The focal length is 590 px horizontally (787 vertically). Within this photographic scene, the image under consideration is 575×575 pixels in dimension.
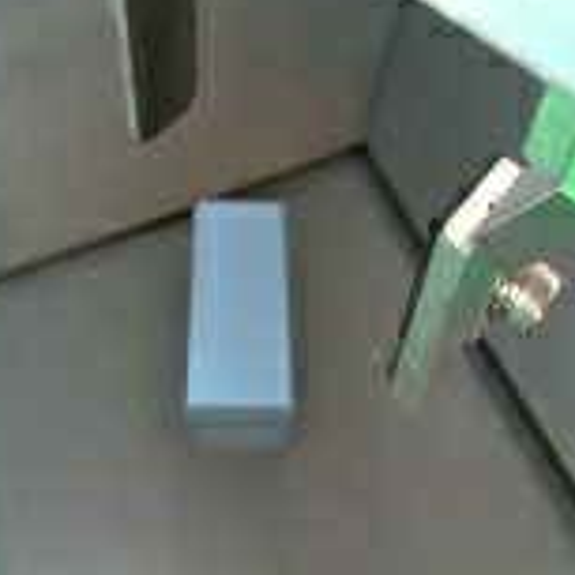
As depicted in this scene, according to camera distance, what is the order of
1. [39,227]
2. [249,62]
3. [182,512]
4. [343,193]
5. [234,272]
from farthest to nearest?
1. [343,193]
2. [249,62]
3. [39,227]
4. [234,272]
5. [182,512]

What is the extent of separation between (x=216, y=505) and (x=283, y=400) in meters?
0.05

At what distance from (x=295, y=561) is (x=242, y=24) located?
0.23 meters

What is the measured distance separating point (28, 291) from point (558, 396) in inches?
11.23

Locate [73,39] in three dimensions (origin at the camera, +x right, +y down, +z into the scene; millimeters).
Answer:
(-119, -103, 324)

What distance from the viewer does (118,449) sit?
284 millimetres

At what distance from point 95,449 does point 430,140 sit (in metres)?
0.24

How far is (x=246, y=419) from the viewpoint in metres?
0.27

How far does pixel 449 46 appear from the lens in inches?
14.68

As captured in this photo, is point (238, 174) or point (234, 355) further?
point (238, 174)

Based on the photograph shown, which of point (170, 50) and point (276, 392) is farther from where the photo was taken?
point (276, 392)

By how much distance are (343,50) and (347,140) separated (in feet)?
0.14

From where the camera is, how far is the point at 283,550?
26.7 centimetres

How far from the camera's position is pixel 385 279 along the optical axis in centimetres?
35.3

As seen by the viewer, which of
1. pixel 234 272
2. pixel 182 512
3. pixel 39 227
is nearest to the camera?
pixel 182 512

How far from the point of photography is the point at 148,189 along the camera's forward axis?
1.143ft

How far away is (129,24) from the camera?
5.89 inches

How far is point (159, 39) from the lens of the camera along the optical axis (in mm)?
157

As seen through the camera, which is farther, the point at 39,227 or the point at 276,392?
the point at 39,227

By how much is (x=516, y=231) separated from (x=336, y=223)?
269 mm

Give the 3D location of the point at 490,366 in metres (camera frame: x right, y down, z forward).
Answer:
(0.110, 0.033, 0.328)

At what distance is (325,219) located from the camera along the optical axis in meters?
0.37

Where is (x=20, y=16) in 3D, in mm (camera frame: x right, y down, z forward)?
(-144, -110, 313)
